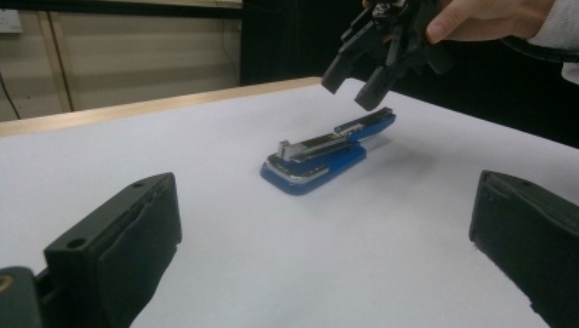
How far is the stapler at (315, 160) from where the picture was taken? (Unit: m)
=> 0.317 metres
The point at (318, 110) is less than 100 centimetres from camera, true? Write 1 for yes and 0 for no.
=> 1
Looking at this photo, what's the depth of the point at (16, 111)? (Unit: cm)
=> 111.3 centimetres
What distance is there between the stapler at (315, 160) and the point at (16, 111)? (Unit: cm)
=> 129.4 centimetres
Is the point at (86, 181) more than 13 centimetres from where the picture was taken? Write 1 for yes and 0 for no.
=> 1
